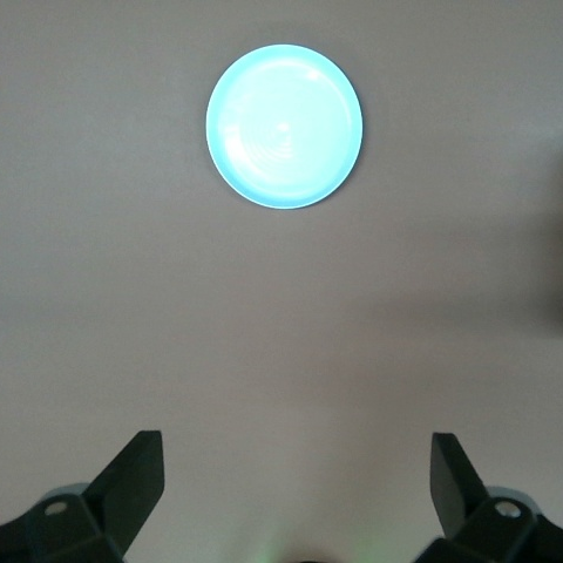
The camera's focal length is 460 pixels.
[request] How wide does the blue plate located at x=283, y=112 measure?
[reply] Probably around 18.4 cm.
